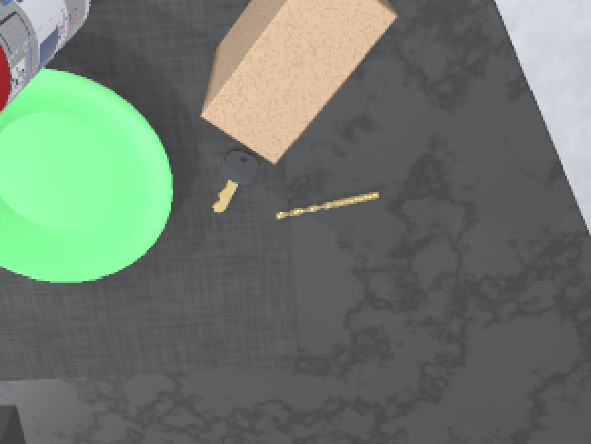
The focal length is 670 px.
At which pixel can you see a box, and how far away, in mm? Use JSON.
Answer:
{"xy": [295, 45], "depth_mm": 275}

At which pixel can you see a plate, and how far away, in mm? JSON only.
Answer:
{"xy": [55, 182], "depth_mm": 412}

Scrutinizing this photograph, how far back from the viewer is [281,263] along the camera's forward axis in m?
0.455

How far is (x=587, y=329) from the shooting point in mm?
496

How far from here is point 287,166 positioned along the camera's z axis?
0.417 m

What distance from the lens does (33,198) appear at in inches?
16.45

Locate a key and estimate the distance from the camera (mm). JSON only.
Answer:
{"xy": [234, 174], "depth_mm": 415}

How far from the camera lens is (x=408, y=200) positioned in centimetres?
43.4

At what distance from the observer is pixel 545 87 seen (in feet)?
4.197
